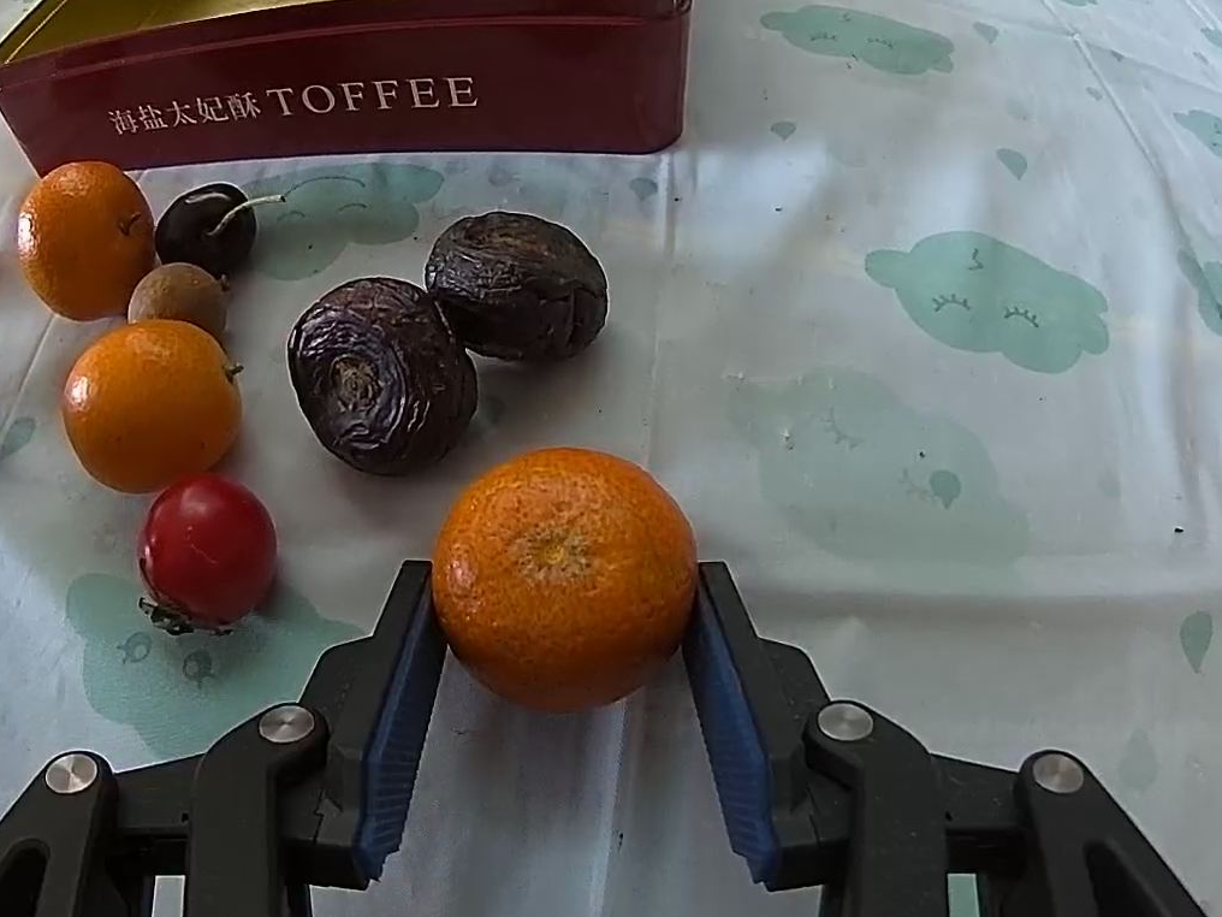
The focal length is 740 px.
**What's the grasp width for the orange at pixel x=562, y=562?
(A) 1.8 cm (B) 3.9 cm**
B

